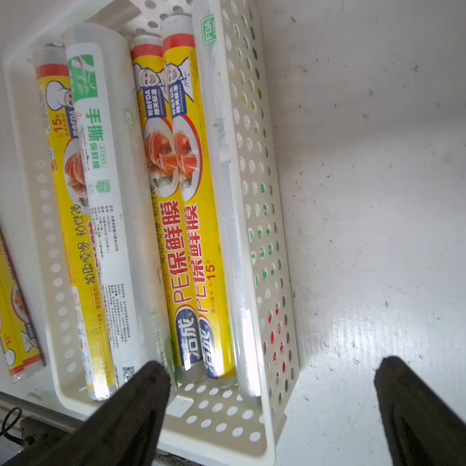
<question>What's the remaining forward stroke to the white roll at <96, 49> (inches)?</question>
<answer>7 inches.</answer>
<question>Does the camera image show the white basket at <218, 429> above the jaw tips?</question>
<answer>No.</answer>
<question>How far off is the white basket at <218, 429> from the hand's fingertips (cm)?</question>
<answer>15 centimetres.</answer>
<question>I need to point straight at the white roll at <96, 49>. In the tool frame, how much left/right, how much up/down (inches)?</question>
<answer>Go 5 inches to the left and 5 inches up.</answer>
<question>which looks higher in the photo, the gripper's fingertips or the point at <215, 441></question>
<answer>In the photo, the gripper's fingertips appear higher than the point at <215, 441>.</answer>
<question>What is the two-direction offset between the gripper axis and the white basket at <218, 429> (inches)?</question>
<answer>Left: 1 inch / down: 5 inches.</answer>
